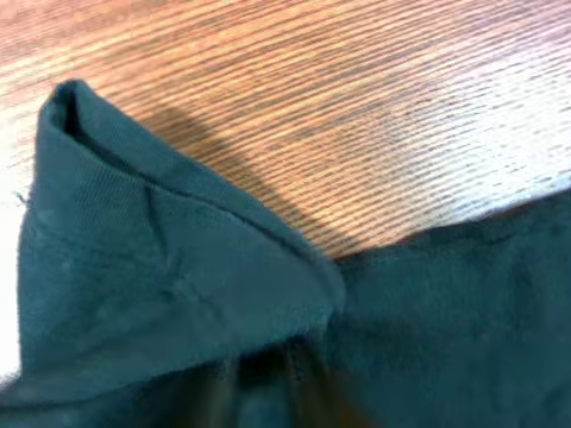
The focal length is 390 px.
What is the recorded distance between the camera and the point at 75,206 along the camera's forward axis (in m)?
0.097

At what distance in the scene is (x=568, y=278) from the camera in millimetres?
122

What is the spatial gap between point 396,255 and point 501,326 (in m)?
0.038

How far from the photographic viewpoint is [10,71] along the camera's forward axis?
4.23 inches

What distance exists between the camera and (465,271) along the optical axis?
0.118 metres

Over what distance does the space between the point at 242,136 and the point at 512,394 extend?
11.1cm

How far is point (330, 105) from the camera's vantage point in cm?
12.0

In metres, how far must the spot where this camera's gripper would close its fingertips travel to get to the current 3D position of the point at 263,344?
0.008

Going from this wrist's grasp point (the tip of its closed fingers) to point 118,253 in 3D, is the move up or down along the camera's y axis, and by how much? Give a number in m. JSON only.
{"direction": "up", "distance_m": 0.024}

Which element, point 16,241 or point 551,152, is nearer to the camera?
point 16,241

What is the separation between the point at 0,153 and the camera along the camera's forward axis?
4.14 inches

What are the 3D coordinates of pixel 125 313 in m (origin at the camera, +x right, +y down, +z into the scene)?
(-0.042, 0.026, 0.098)

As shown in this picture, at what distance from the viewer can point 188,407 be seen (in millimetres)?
59

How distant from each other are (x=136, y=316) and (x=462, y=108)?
116 mm

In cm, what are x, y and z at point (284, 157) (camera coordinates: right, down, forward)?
(0.0, -1.7, 11.7)

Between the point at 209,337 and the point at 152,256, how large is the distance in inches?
1.01

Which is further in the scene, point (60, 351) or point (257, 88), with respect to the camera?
point (257, 88)

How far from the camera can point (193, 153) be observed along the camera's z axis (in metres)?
0.113

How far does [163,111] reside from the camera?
0.113 meters

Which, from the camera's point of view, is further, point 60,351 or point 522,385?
point 522,385

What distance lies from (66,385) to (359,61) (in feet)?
0.414

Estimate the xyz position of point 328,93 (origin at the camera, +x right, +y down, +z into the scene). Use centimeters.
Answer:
(1.3, -3.7, 12.0)

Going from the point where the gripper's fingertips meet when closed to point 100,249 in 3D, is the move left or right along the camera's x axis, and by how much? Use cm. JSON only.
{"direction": "left", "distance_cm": 4.2}

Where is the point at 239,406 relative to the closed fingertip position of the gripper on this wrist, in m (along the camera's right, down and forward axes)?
(-0.006, 0.019, 0.010)

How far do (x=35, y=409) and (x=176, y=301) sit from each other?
0.160 feet
